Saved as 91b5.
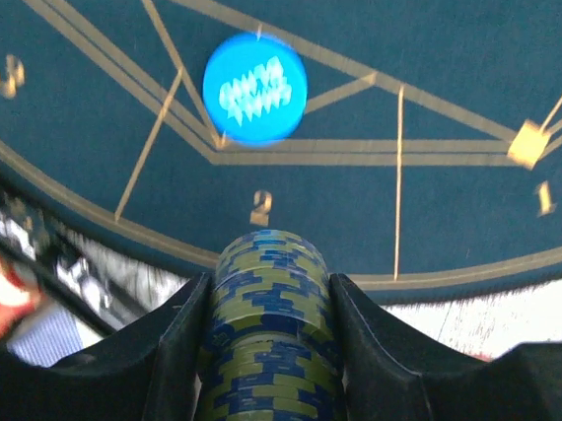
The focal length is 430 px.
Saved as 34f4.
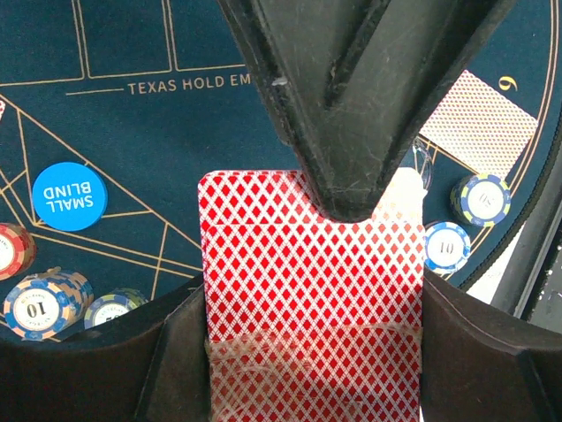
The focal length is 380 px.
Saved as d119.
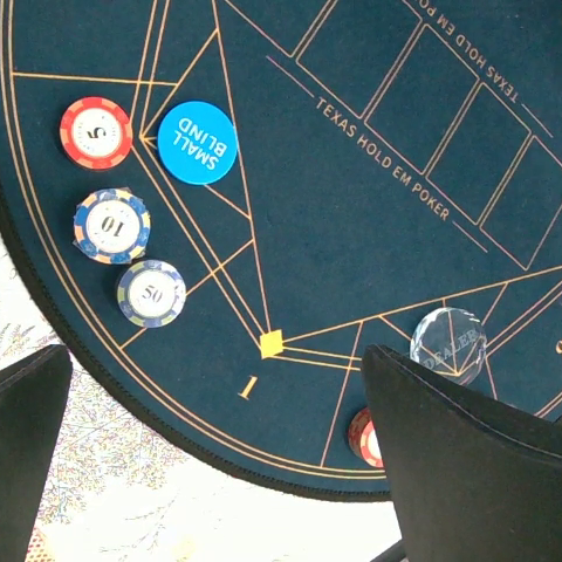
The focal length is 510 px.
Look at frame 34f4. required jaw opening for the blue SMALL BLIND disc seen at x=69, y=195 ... 52 millimetres.
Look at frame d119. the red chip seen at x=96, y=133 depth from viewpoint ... 282 millimetres.
